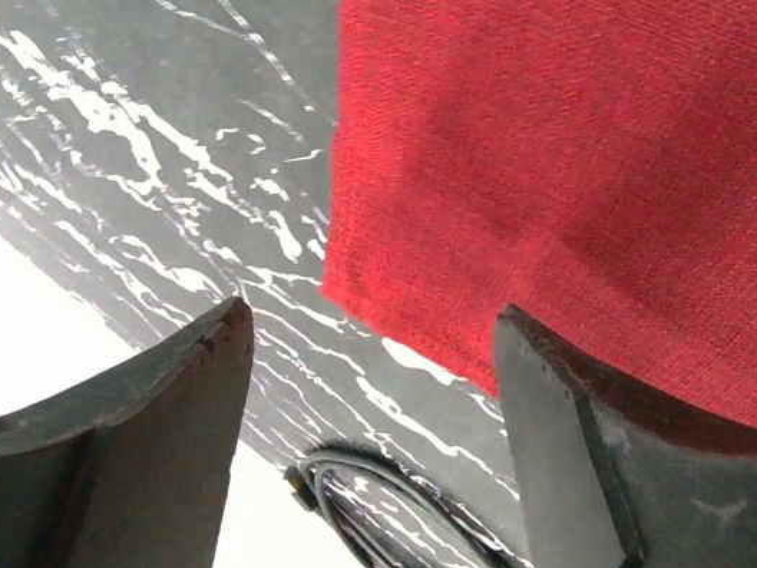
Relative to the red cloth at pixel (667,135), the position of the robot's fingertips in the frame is lower.
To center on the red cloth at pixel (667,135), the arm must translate right.
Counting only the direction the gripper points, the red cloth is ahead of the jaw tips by 1 cm.
